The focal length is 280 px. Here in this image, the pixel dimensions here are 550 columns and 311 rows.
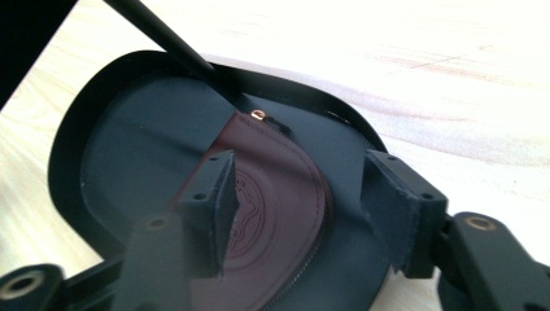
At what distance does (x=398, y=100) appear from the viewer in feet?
0.564

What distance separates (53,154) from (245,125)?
0.664ft

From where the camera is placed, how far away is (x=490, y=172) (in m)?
0.141

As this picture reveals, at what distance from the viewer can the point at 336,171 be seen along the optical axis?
6.62 inches

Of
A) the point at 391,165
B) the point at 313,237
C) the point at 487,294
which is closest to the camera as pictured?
the point at 487,294

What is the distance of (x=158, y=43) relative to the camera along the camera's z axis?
0.531 feet

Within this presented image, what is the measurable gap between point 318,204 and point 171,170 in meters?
0.136

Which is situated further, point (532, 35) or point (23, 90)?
point (23, 90)

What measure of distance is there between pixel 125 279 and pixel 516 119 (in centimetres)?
18.3

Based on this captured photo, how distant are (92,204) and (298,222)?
0.207 meters

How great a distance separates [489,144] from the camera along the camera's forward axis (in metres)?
0.145

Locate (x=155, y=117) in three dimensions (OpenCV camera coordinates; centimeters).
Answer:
(-10.6, -3.4, 25.1)

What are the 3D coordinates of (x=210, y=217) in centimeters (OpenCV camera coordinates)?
(-1.6, 1.6, 7.1)

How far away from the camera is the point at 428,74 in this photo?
170mm

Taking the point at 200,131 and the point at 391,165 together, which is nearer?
the point at 391,165

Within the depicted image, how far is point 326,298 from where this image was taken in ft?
0.489

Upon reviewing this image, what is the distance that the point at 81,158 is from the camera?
26.9cm

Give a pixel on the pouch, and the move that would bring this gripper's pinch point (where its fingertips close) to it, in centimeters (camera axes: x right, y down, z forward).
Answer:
[279, 214], offset (-0.6, 2.2, 2.6)
